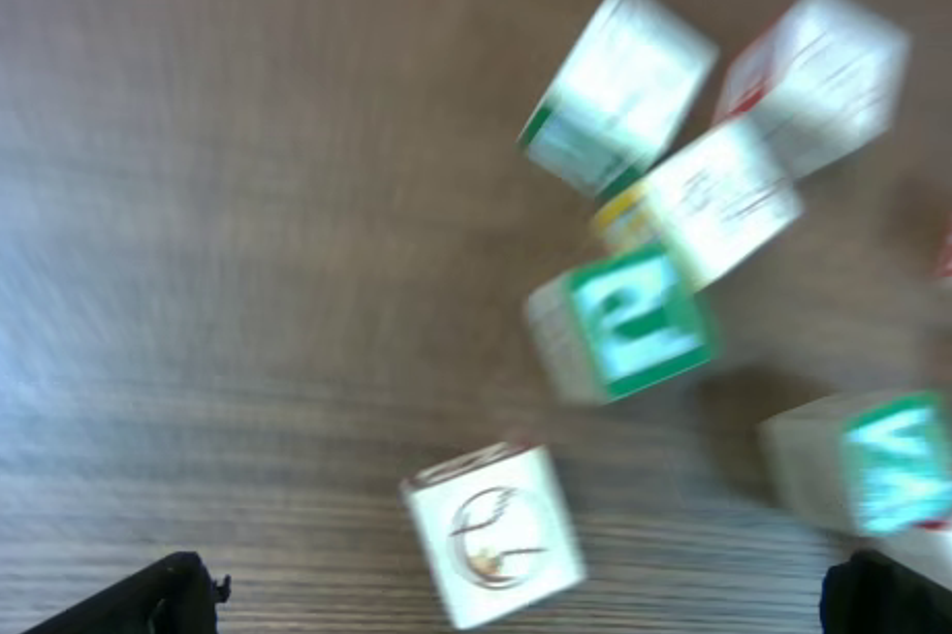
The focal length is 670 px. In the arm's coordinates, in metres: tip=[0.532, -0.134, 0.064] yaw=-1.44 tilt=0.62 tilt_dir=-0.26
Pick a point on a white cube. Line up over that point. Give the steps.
White cube: pixel (484, 498)
Spot straight below the gripper: (470, 540)
Gap right in the image ≈ 0.002 m
Gap up in the image ≈ 0.009 m
Image right, in the arm's axes = (cos(yaw), sin(yaw)) = (cos(-1.44), sin(-1.44)) = (0.130, -0.991)
Image up, in the arm's axes = (-sin(yaw), cos(yaw)) = (0.991, 0.130)
Move = gap right × image right + gap up × image up = 0.002 × (0.130, -0.991) + 0.009 × (0.991, 0.130) = (0.009, -0.001) m
New position = tip + move = (0.532, -0.134) + (0.009, -0.001) = (0.541, -0.135) m
Distance to move = √(0.009² + (-0.001)²) = 0.009 m
Lined up to begin with (within 0.02 m)? 0.009 < 0.02, so yes
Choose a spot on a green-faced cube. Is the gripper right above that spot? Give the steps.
Green-faced cube: pixel (618, 319)
Spot straight below the gripper: (470, 540)
Gap right in the image ≈ 0.031 m
Gap up in the image ≈ 0.047 m
Image right, in the arm's axes = (cos(yaw), sin(yaw)) = (cos(-1.44), sin(-1.44)) = (0.130, -0.991)
Image up, in the arm's axes = (-sin(yaw), cos(yaw)) = (0.991, 0.130)
Move = gap right × image right + gap up × image up = 0.031 × (0.130, -0.991) + 0.047 × (0.991, 0.130) = (0.051, -0.025) m
New position = tip + move = (0.532, -0.134) + (0.051, -0.025) = (0.583, -0.159) m
Distance to move = √(0.051² + (-0.025)²) = 0.057 m
Lined up (within 0.02 m)? 0.057 ≥ 0.02, so no
